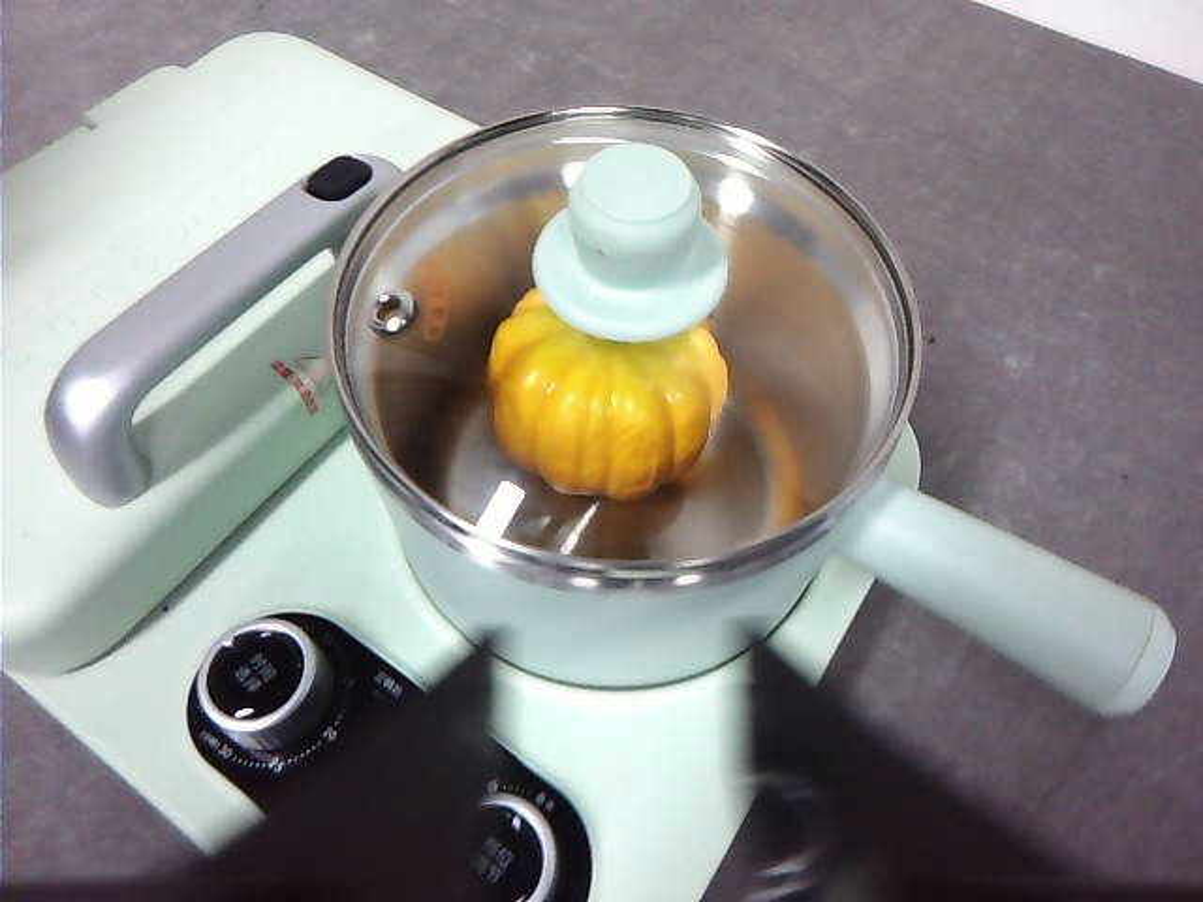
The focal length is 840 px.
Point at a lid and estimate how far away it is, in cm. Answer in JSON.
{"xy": [812, 320], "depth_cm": 25.9}
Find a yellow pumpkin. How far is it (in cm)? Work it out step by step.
Location: (608, 418)
Edges: (489, 378), (714, 424)
Size in the image = √((714 − 489)² + (424 − 378)²) = 230 px
Actual size ≈ 7.6 cm
Depth = focal length × actual size ÷ size in the image = 840 × 7.6 ÷ 230 = 27.8 cm
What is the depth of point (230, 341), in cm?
27.9
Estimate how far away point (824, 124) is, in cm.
49.9
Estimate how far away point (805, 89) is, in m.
0.516
